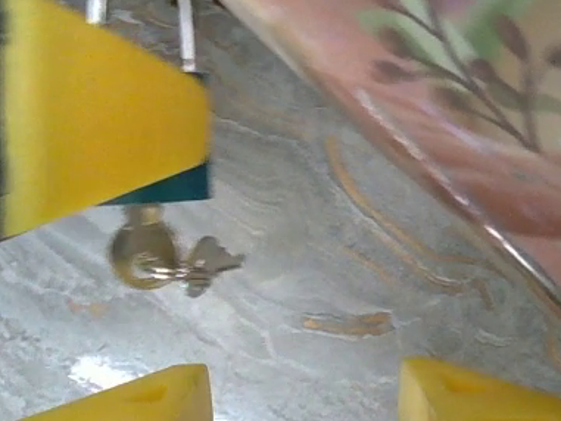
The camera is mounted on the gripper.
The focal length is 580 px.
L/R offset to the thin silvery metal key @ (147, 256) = left: 2.8 centimeters
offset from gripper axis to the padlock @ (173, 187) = left: 2.4 centimeters; up: 2.5 centimeters
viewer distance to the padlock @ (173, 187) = 10.4 centimeters
